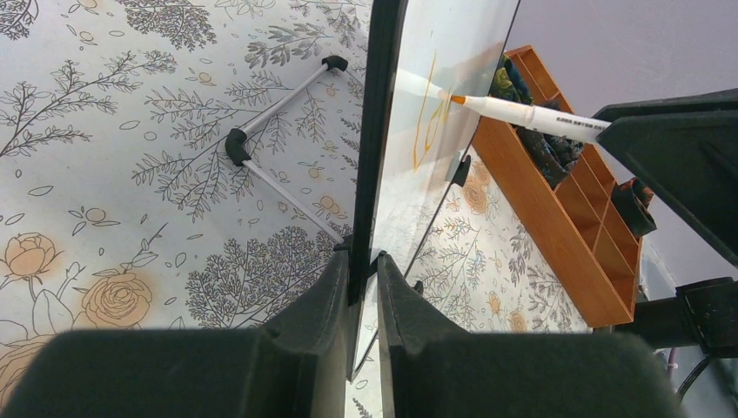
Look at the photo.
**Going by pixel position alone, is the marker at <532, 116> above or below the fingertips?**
above

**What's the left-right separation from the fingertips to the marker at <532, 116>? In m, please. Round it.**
right 0.07 m

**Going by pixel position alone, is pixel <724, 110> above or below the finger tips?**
above

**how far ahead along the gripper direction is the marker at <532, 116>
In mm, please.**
53 mm

